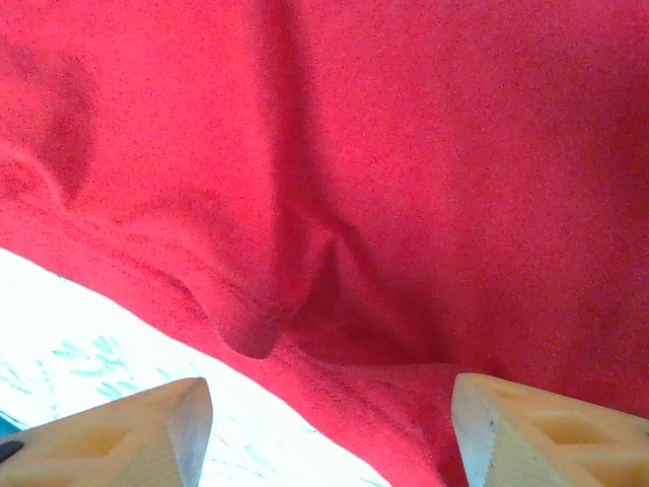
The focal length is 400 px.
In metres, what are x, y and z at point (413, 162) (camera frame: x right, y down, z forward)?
(0.030, -0.028, 0.136)

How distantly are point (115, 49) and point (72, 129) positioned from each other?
33mm

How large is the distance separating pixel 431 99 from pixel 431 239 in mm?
48

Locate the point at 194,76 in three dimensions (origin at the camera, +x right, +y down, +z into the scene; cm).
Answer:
(-4.7, -5.9, 14.0)

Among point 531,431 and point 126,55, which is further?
point 126,55

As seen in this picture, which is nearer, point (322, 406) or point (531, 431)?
point (531, 431)

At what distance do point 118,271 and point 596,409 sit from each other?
15.1 centimetres

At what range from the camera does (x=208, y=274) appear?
13.7 cm

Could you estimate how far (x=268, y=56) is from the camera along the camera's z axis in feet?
0.44

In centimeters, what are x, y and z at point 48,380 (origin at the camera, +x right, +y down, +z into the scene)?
(-10.9, 5.4, 15.2)

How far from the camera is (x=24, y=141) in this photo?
14.5cm

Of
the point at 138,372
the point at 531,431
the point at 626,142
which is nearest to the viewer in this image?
the point at 531,431

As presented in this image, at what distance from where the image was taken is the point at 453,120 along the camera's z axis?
0.439ft

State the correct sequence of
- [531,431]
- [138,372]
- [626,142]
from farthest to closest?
[138,372]
[626,142]
[531,431]

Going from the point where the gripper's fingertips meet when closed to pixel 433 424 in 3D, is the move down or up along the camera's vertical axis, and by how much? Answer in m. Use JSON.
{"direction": "down", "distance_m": 0.029}

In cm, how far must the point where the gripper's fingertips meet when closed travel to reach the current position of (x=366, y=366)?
5.1

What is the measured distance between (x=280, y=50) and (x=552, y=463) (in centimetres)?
13.2

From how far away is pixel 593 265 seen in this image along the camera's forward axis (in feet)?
0.44

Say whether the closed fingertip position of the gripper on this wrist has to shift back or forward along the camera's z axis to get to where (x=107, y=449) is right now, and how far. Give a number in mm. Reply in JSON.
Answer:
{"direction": "back", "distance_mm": 23}

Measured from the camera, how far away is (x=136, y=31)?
0.14 metres

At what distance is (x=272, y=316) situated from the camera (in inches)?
5.29

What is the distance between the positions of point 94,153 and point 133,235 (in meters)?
0.03

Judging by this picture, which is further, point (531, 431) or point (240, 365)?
point (240, 365)

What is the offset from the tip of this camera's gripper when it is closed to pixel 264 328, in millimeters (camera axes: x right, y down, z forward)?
(-23, -7, 41)

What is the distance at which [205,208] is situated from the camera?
0.14 metres

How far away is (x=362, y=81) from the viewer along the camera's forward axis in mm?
134

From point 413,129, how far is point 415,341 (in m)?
0.07
